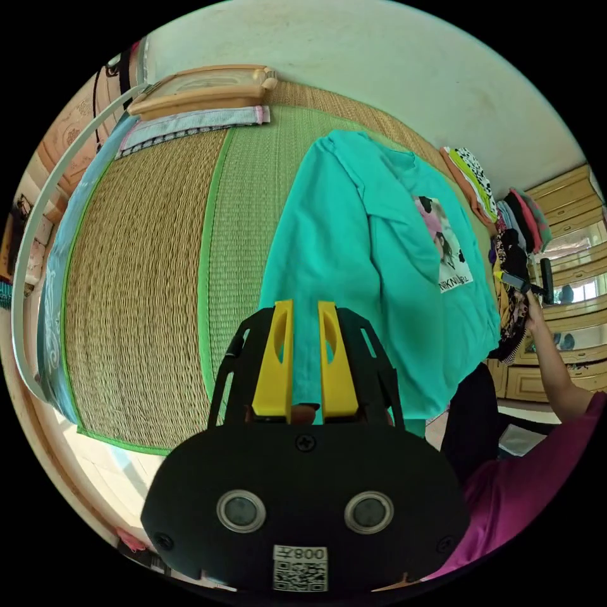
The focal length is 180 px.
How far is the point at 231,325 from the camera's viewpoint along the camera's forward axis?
0.21 m

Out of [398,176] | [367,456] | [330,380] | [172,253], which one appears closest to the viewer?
[367,456]

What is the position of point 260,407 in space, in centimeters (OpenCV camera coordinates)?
(-1.7, 3.8, 6.1)

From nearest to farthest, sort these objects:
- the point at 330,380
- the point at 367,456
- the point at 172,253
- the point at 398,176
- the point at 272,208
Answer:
the point at 367,456, the point at 330,380, the point at 172,253, the point at 272,208, the point at 398,176

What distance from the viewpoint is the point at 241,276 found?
218 millimetres

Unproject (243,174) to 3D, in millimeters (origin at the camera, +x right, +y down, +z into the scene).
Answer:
(-103, -222, 235)

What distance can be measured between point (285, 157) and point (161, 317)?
0.34m

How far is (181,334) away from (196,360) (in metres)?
0.04

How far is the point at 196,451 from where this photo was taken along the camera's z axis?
0.04m

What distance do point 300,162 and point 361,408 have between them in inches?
14.94

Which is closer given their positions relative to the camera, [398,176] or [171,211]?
[171,211]

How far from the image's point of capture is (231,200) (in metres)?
0.23

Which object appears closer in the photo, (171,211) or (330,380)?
(330,380)

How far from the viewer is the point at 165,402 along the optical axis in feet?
0.56

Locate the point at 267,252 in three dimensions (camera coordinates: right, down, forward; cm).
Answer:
(-5.2, -7.7, 23.3)

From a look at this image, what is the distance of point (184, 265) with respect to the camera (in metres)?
0.20

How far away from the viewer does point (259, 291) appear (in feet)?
0.73

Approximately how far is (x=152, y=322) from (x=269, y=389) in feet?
0.71

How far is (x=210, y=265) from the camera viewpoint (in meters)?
0.21

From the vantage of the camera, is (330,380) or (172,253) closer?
(330,380)

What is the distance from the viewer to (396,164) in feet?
1.20

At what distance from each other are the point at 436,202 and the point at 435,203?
0.01 m

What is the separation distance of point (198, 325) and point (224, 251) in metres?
0.10
